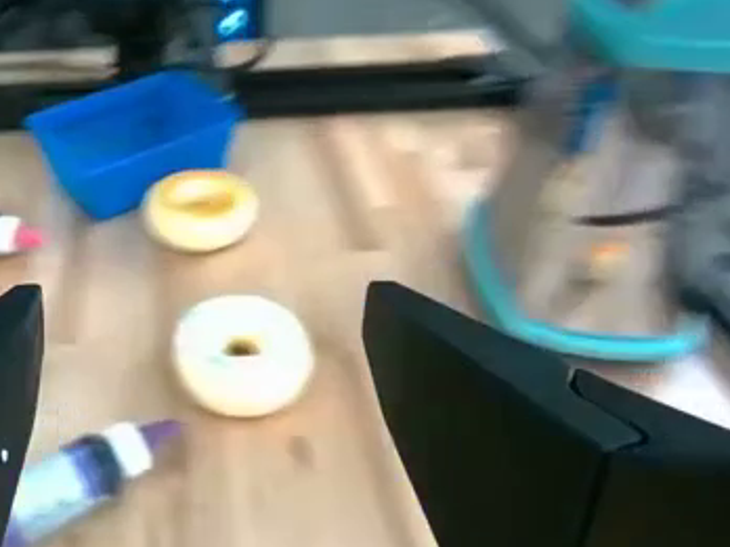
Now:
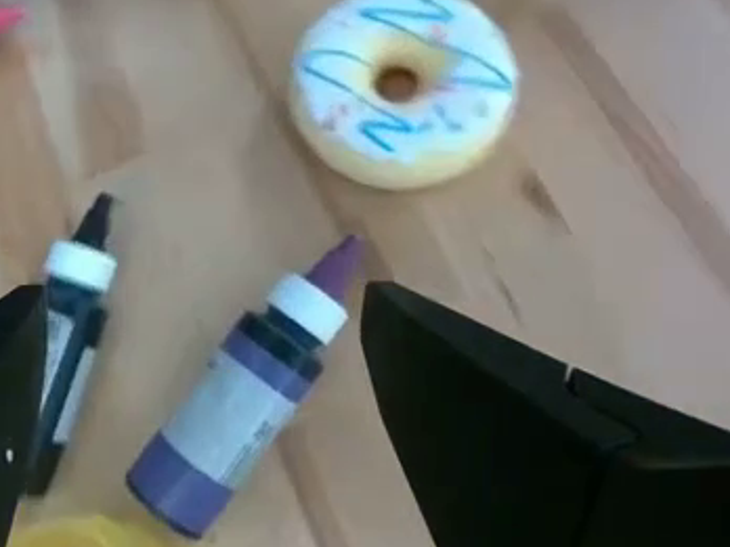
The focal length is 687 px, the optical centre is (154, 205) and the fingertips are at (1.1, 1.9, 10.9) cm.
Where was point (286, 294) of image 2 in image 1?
[118, 434]
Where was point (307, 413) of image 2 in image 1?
[95, 526]
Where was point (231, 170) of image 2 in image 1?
[124, 372]
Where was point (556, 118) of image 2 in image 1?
[329, 413]
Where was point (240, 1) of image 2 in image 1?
[173, 288]
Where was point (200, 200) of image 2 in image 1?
[97, 381]
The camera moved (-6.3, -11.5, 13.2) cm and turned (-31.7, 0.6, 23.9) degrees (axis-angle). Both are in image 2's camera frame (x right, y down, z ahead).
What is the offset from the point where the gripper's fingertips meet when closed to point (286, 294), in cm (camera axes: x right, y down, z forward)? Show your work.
In image 1: (118, 434)
Lens distortion: small
Corrected for the turn = (118, 434) rotated by (31.7, -0.6, -23.9) degrees = (126, 51)
Disparity in y = 51 - 294 = -243 px
Pixels from centre = 51 - 205 = -154 px
Depth = (focal length * move down - pixels from centre * move ahead) / disparity = (687 * (-11.5) - (-154) * 13.2) / (-243) = (-7900.5 - (-2032.8)) / (-243) = -5867.7 / (-243) = 24.1 cm
Right of the camera = (x - centre x) * depth / focal length = (286 - 154) * 24.1 / 687 = 4.6 cm
Down from the camera = (y - centre y) * depth / focal length = (294 - 205) * 24.1 / 687 = 3.1 cm
From the fingertips = (right, down, depth) - fingertips = (4.6, 3.1, 24.1) - (1.1, 1.9, 10.9) = (3.5, 1.2, 13.2) cm
Would the fingertips close on that exact spot? no
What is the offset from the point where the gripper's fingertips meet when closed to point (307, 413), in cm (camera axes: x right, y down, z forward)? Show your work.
In image 1: (95, 526)
Lens distortion: small
Corrected for the turn = (95, 526) rotated by (31.7, -0.6, -23.9) degrees = (141, 133)
Disparity in y = 133 - 413 = -280 px
Pixels from centre = 133 - 205 = -72 px
Depth = (focal length * move down - pixels from centre * move ahead) / disparity = (687 * (-11.5) - (-72) * 13.2) / (-280) = (-7900.5 - (-950.4)) / (-280) = -6950.1 / (-280) = 24.8 cm
Right of the camera = (x - centre x) * depth / focal length = (307 - 154) * 24.8 / 687 = 5.5 cm
Down from the camera = (y - centre y) * depth / focal length = (413 - 205) * 24.8 / 687 = 7.5 cm
From the fingertips = (right, down, depth) - fingertips = (5.5, 7.5, 24.8) - (1.1, 1.9, 10.9) = (4.4, 5.6, 13.9) cm
Would the fingertips close on that exact spot? no
